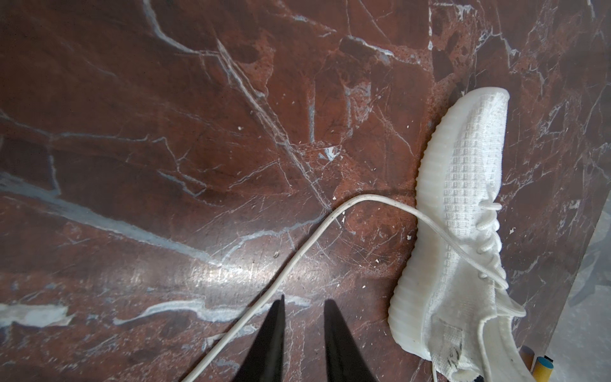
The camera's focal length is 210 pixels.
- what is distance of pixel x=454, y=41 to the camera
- 18.6cm
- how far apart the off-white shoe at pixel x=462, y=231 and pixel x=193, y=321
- 21.2cm
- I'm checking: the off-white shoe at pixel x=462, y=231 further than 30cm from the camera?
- No
